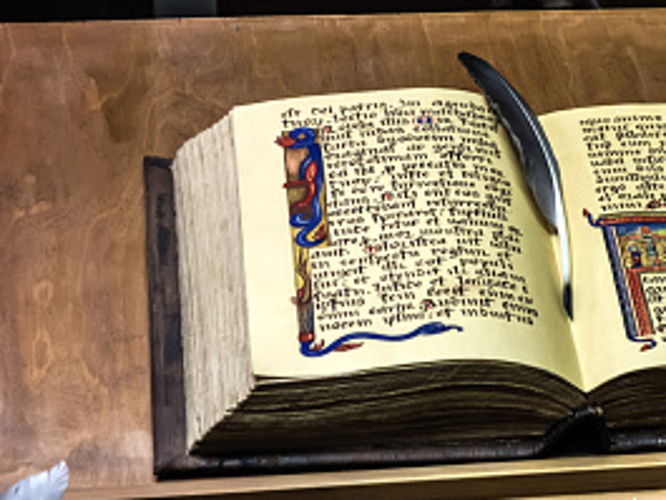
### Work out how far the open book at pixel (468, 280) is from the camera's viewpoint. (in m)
about 1.637 meters

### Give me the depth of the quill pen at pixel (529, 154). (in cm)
about 174.0 centimeters

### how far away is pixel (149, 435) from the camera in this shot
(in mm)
about 1629 millimeters

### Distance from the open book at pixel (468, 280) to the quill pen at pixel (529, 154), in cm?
about 14.0 centimeters

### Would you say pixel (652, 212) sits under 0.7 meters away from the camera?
no

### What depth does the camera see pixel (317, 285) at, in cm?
about 163.2 centimeters

